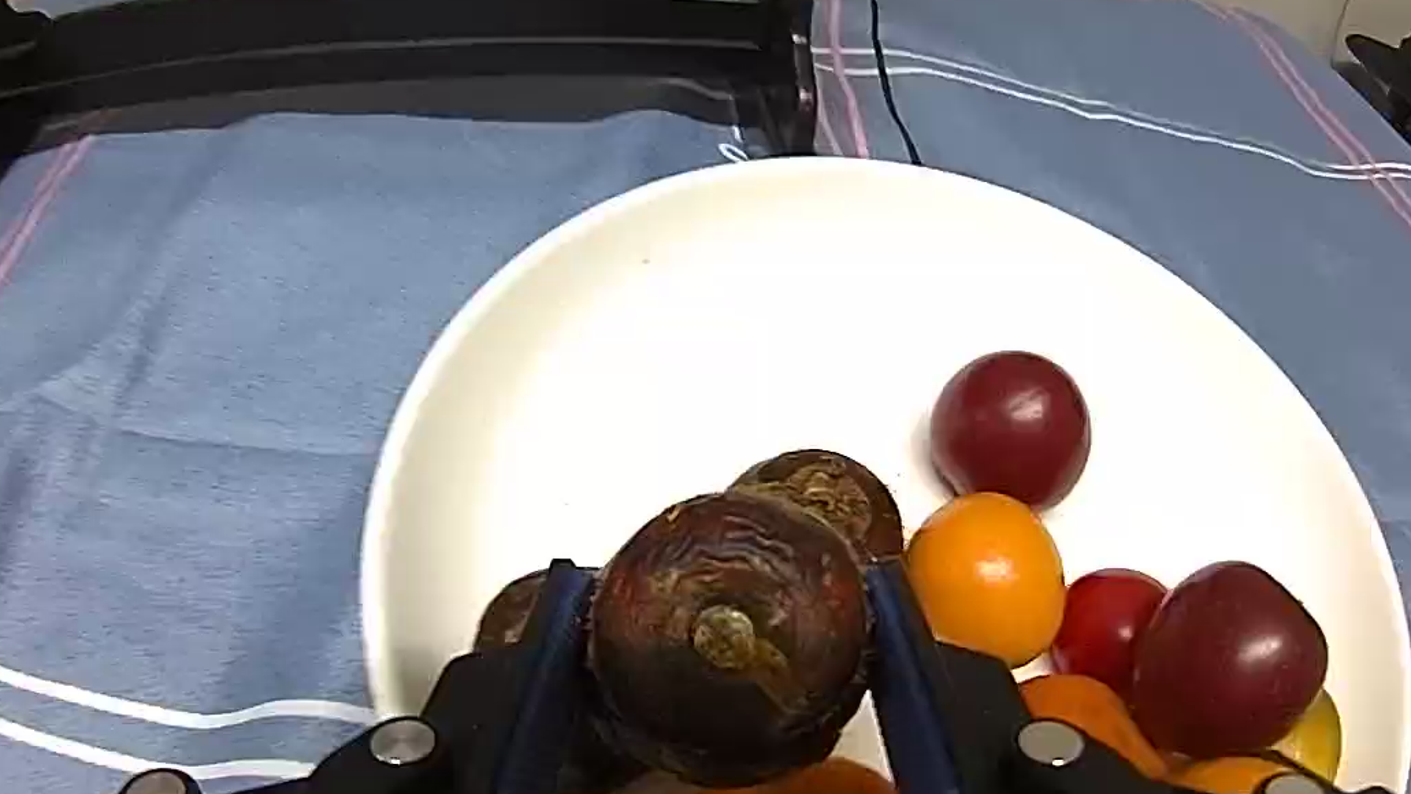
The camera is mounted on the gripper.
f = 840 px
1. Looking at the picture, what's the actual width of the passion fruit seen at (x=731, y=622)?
The passion fruit seen at (x=731, y=622) has a width of 1.4 inches.
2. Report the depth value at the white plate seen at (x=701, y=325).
The range from the camera to the white plate seen at (x=701, y=325) is 9.0 inches.
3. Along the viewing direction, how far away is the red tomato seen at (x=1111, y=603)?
From the look of it, the red tomato seen at (x=1111, y=603) is 6.4 inches from the camera.
